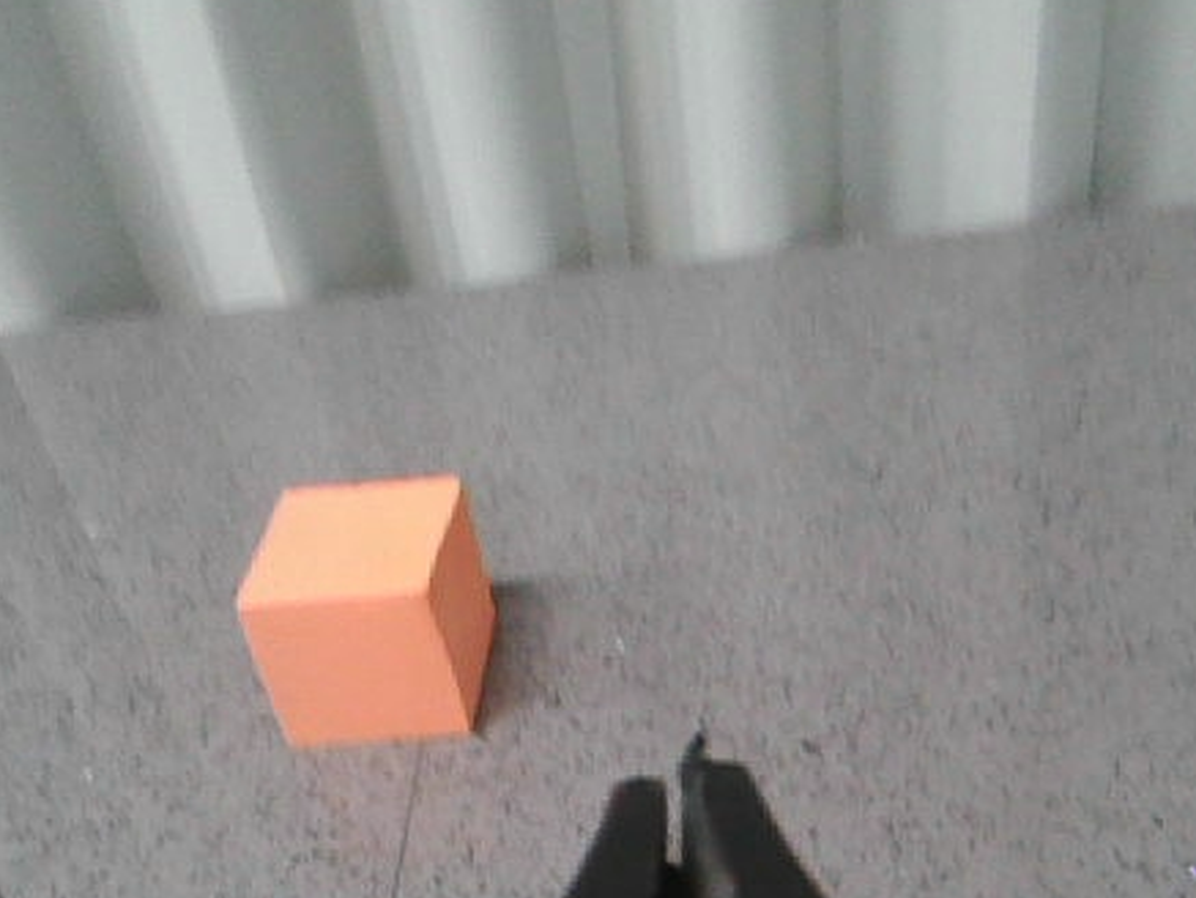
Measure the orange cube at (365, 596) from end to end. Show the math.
Actual span ≈ 8.2 cm
Edges: (356, 485), (377, 736)
Span in the image = √((377 − 356)² + (736 − 485)²) = 252 px
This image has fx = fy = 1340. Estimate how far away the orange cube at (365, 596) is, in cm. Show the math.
Depth = focal length × actual span ÷ span in the image = 1340 × 8.2 ÷ 252 = 43.6 cm
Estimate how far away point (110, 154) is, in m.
0.704
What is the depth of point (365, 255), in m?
0.731
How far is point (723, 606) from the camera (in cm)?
47.3
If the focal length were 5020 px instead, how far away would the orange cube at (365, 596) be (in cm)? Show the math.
Depth = focal length × actual span ÷ span in the image = 5020 × 8.2 ÷ 252 = 163.3 cm
